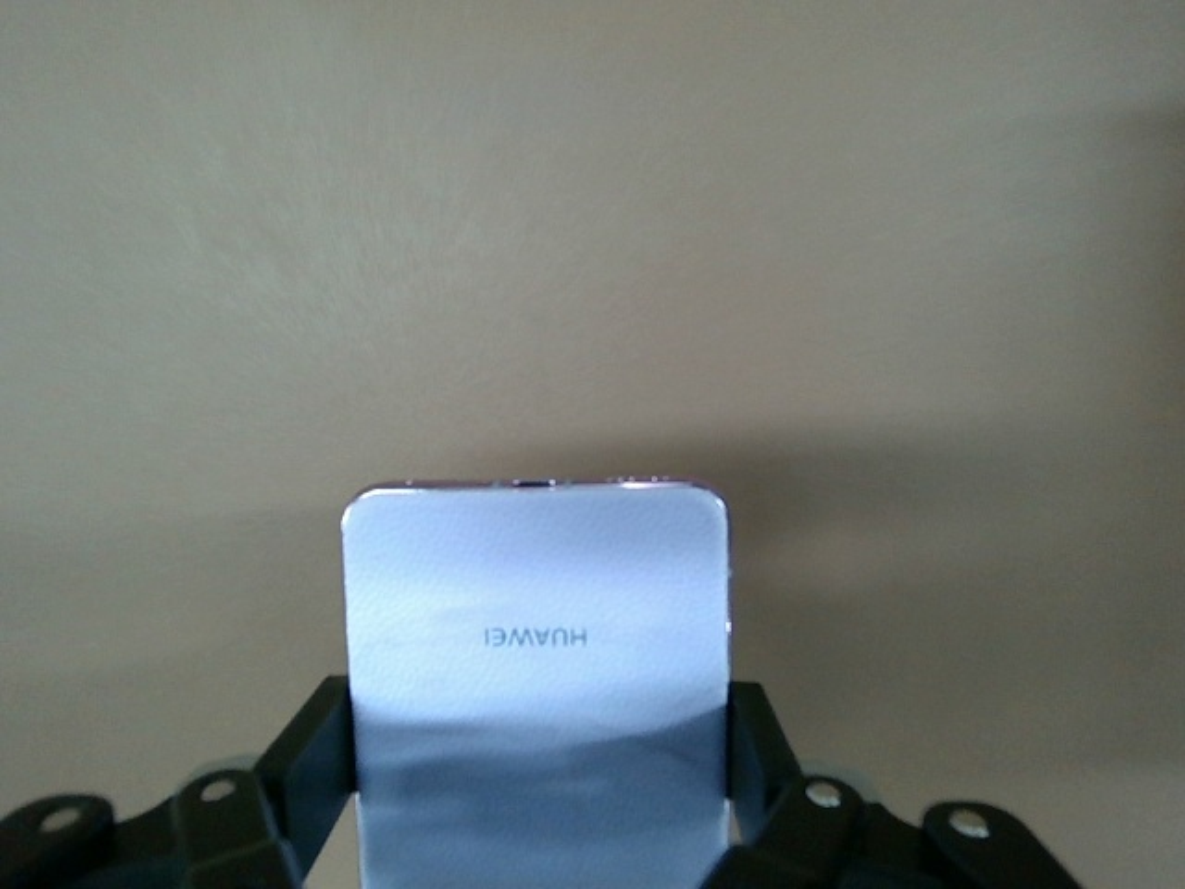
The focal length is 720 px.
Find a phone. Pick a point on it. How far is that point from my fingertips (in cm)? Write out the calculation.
Where the fingertips would meet: at (550, 708), depth ~ 16.4 cm
Phone: at (537, 625), depth ~ 13.5 cm
Ahead = object depth - fingertip depth = 13.5 - 16.4 = -2.9 cm
Right of the fingertips ~ 0.0 cm
Down from the fingertips ~ -2.6 cm
Distance = sqrt(ahead**2 + right**2 + down**2) = sqrt((-2.9)**2 + 0.0**2 + (-2.6)**2) = 3.9 cm
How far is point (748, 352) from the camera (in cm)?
22.3
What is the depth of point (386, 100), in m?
0.209
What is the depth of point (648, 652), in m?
0.136
